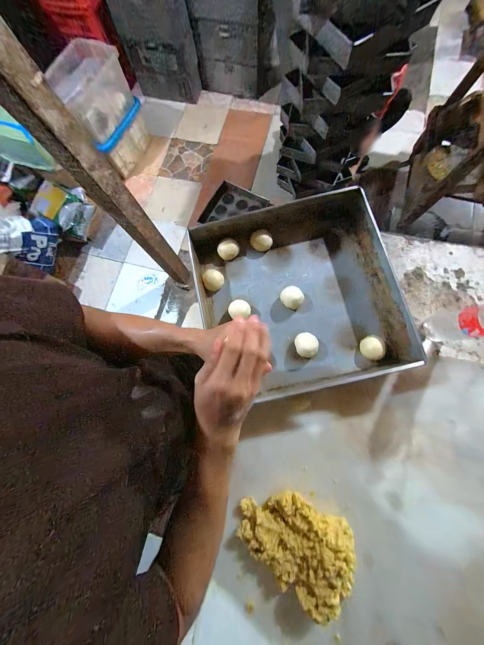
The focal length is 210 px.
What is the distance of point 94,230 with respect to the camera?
5.428 ft

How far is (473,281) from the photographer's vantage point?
1.659 feet

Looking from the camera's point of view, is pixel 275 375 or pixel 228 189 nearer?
pixel 275 375

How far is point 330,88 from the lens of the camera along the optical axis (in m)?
0.98

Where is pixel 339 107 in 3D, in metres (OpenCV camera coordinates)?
(0.486, -1.079, 1.033)

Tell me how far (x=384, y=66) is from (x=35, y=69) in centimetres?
125.1

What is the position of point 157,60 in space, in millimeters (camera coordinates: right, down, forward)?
(-726, -2258, 1779)

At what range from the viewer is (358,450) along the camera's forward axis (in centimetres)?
43.7

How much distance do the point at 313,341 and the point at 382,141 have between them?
2.25 metres

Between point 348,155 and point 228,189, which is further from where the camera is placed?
point 228,189

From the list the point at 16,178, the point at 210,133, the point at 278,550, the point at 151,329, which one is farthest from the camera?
the point at 210,133

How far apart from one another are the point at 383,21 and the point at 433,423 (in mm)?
1361

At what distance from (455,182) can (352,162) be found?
57.5cm

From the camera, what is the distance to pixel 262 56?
171.5 centimetres

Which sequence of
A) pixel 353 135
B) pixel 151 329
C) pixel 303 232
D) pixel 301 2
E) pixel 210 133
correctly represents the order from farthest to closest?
pixel 210 133 > pixel 353 135 > pixel 301 2 > pixel 303 232 > pixel 151 329

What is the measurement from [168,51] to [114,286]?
2052mm

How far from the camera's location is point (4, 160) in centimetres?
139.4

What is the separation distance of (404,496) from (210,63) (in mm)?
3036

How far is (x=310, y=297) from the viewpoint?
1.670ft

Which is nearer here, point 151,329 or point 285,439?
point 151,329

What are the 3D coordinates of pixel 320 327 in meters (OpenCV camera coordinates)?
(0.186, 0.013, 0.491)

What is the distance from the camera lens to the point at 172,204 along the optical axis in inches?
72.71

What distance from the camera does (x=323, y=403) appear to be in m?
0.47
